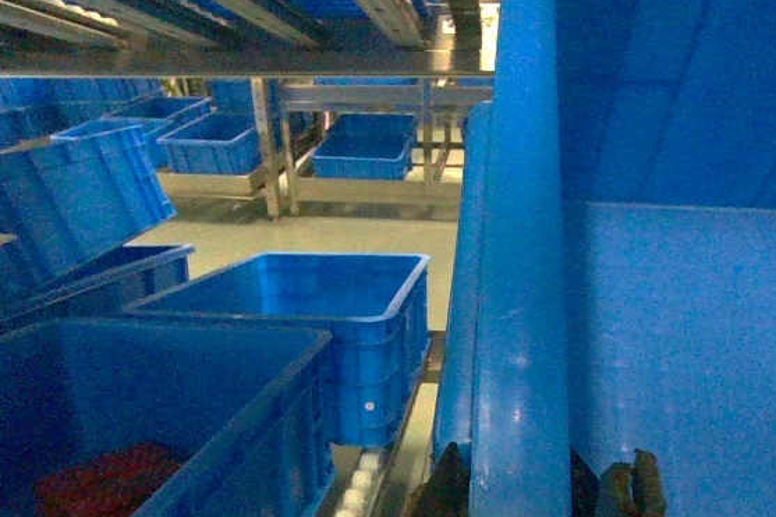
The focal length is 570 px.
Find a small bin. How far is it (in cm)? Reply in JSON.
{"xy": [81, 197], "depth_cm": 83.4}
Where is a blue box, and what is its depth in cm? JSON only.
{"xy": [131, 273], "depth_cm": 90.2}
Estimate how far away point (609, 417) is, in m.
0.254
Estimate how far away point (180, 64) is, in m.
0.862
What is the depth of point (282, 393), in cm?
43.2
